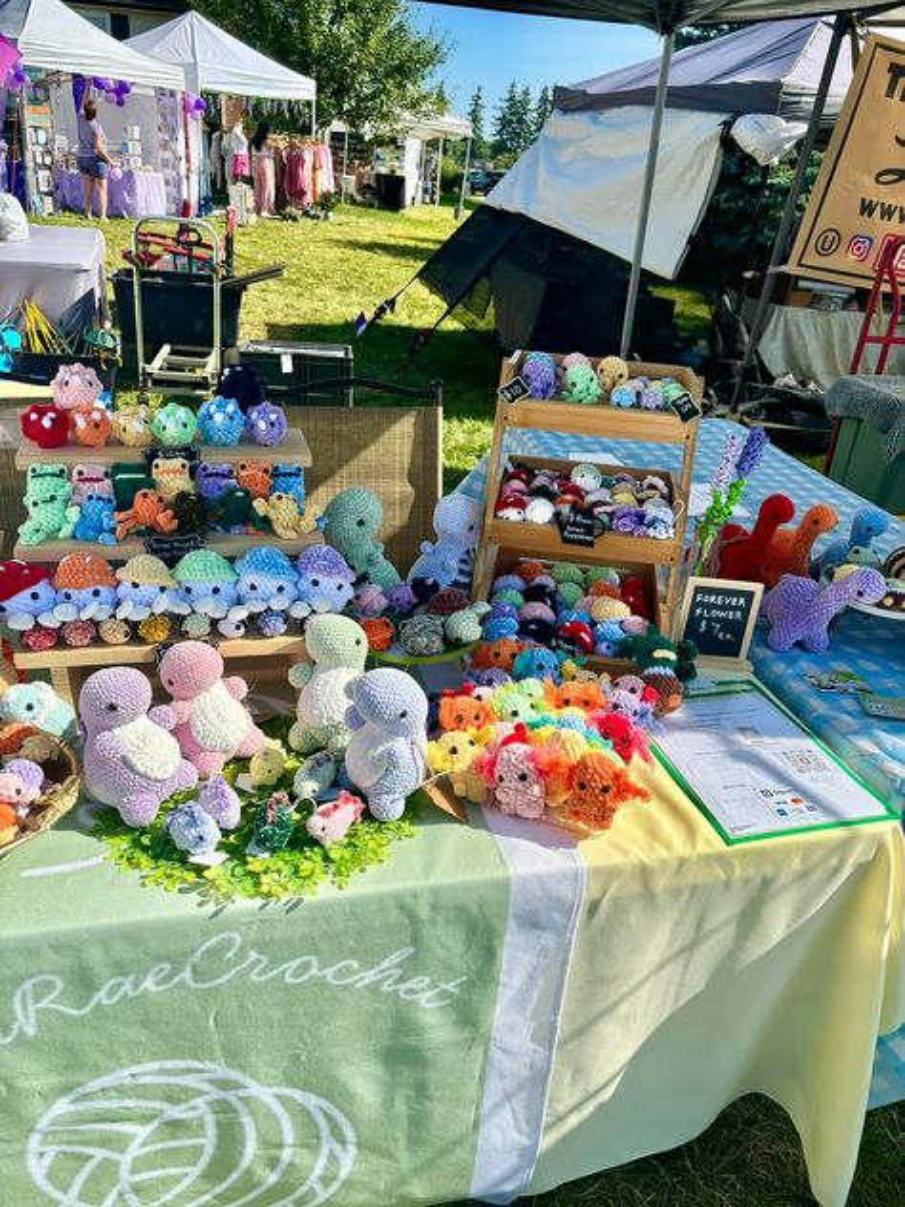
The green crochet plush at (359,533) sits 7.5 feet from the camera.
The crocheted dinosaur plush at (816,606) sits 7.5 feet from the camera.
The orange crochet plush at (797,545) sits 8.2 feet from the camera.
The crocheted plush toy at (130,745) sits 5.6 feet from the camera.
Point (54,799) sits 5.7 feet from the camera.
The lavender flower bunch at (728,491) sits 8.0 feet from the camera.
